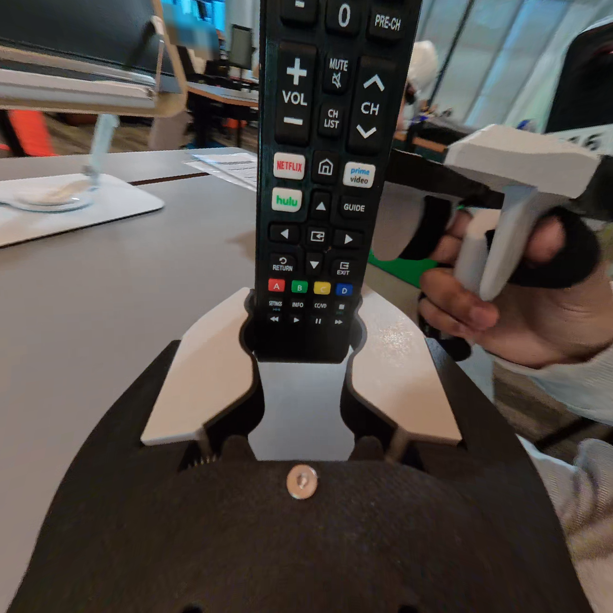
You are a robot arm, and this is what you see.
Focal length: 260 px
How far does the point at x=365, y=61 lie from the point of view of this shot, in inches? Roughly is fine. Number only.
3
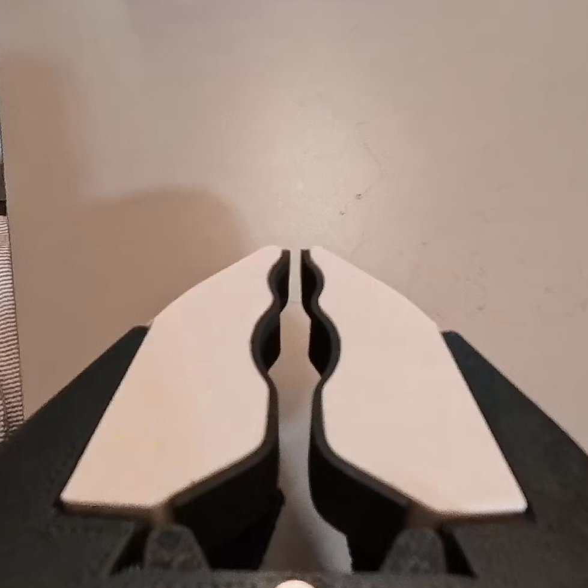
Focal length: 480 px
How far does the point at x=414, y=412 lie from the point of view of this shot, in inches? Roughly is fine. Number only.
3
